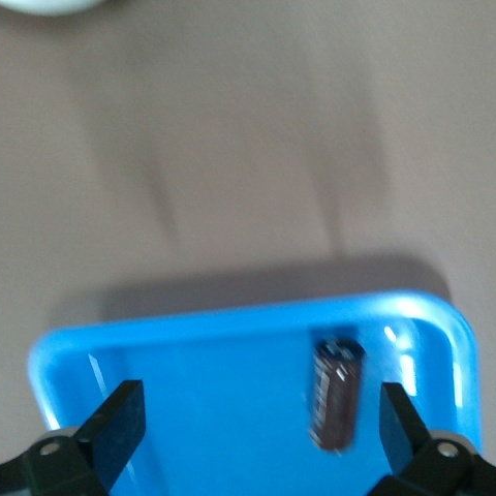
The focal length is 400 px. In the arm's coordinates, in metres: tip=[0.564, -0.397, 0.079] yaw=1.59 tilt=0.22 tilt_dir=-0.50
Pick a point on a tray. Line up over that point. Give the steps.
Tray: at (212, 331)
Spot straight below the gripper: (285, 314)
Gap right in the picture ~ -0.037 m
Gap up in the picture ~ 0.005 m, ignoring height (the point only appears below the landing spot because of the viewpoint)
Picture right, in the arm's axes = (cos(yaw), sin(yaw)) = (cos(1.59), sin(1.59)) = (-0.019, 1.000)
Picture up, in the arm's axes = (-sin(yaw), cos(yaw)) = (-1.000, -0.019)
Move = gap right * picture right + gap up * picture up = -0.037 * (-0.019, 1.000) + 0.005 * (-1.000, -0.019) = (-0.004, -0.037) m
Goal = tip + move = (0.564, -0.397) + (-0.004, -0.037) = (0.560, -0.434) m
Distance to move = sqrt((-0.004)**2 + (-0.037)**2) = 0.037 m
Already lined up (within 0.02 m)? 0.037 >= 0.02, so no
